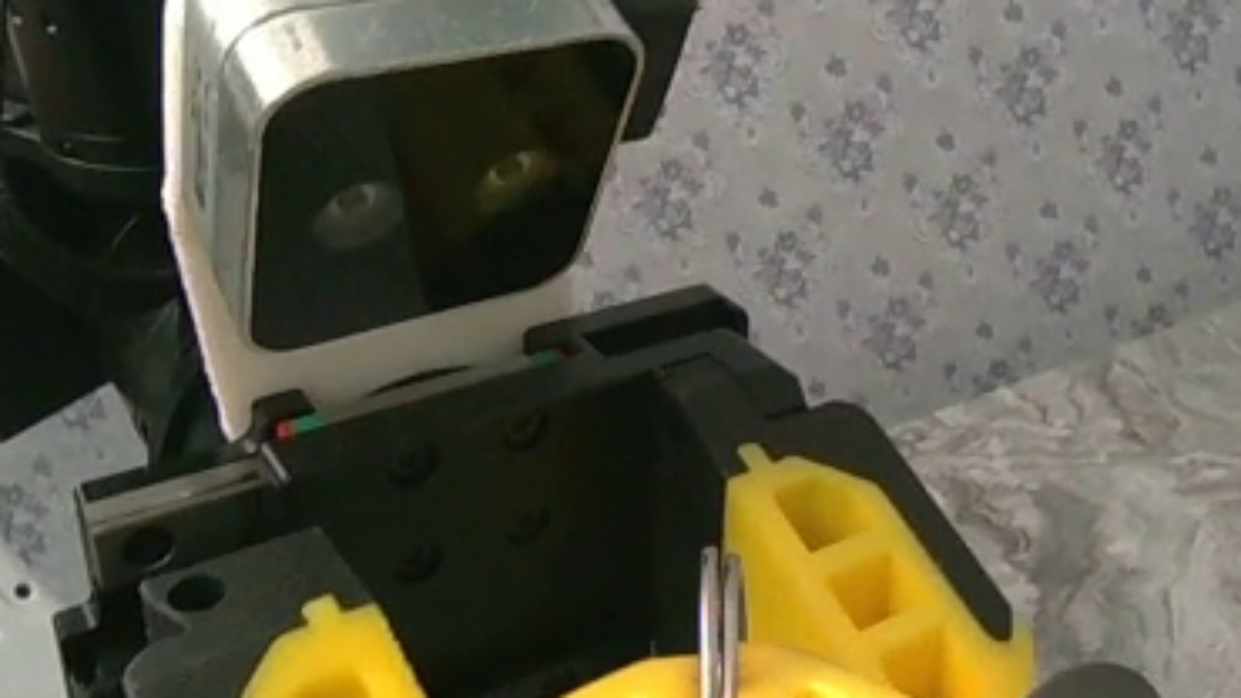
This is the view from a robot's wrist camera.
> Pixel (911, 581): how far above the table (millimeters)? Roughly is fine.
283 mm
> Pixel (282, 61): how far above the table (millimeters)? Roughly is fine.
364 mm
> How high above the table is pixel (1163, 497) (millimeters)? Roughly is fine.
0 mm
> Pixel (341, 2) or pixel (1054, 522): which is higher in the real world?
pixel (341, 2)
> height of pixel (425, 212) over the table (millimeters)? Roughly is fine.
342 mm
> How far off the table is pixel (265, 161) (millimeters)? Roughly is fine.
355 mm
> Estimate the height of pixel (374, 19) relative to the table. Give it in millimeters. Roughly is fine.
365 mm
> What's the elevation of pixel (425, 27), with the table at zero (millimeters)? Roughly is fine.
363 mm
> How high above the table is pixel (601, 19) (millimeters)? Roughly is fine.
358 mm
